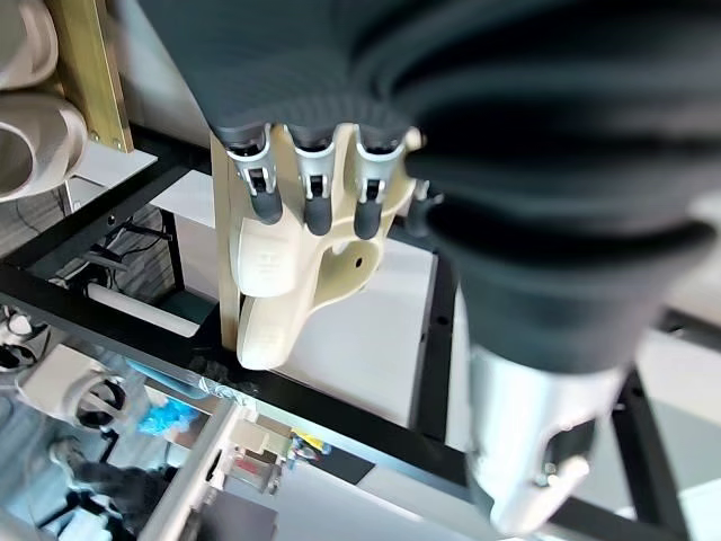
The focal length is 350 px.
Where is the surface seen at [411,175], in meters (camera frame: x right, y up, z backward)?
(0.008, 0.023, -0.069)

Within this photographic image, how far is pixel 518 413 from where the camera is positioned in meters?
0.074

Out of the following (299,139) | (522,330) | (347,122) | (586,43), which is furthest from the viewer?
(299,139)

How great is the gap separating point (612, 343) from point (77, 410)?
4.417 ft

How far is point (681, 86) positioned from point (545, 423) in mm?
63

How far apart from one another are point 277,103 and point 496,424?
86 mm

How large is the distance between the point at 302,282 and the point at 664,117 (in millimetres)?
170

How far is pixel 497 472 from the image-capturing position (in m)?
0.092

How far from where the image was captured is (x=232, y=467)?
97.5 centimetres

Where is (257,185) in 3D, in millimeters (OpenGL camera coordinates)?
(-44, 42, -139)

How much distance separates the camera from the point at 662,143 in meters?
0.042

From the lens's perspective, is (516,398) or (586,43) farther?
(516,398)

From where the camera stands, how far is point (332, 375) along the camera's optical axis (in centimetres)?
27.0

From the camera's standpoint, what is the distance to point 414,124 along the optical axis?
6.5cm

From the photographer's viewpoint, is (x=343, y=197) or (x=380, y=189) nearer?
(x=380, y=189)

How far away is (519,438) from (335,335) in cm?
22.3

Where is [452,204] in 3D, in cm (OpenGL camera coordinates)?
(1.5, 1.6, -6.3)

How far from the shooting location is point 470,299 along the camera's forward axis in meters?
0.067

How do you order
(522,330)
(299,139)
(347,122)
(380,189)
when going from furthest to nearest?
(380,189) → (299,139) → (347,122) → (522,330)

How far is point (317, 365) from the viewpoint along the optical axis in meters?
0.273

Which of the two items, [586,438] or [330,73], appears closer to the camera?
[330,73]

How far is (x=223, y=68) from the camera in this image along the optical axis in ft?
0.214

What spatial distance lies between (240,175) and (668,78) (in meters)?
0.134
